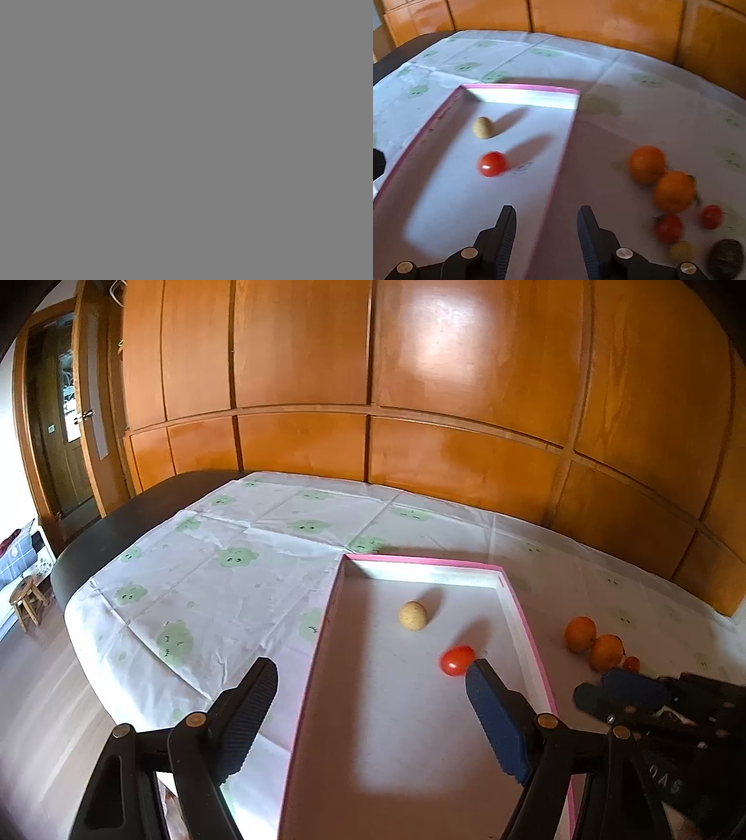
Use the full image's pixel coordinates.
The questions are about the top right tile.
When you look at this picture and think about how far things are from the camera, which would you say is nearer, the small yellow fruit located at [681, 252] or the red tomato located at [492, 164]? Pretty sure it's the small yellow fruit.
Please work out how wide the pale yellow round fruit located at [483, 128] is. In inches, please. About 1.1 inches, judging by the image.
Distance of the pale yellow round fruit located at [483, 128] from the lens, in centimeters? I'd estimate 25.2 centimeters.
